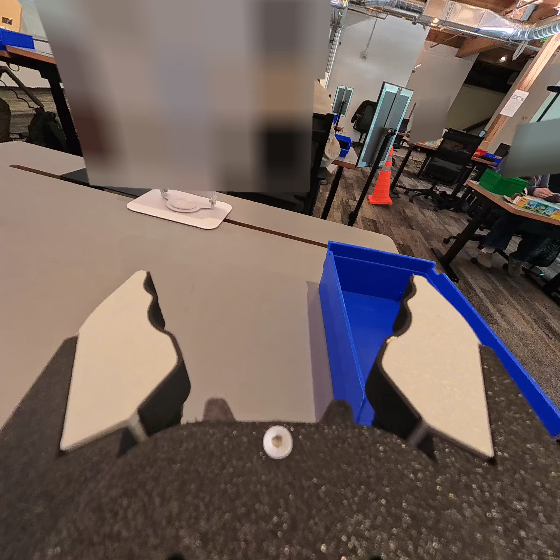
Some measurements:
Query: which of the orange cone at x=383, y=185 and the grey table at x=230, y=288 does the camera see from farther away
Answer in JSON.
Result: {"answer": "orange cone"}
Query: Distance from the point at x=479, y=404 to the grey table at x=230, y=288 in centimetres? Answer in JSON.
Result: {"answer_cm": 39.4}
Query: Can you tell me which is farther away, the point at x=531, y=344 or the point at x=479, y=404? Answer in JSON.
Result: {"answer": "point at x=531, y=344"}
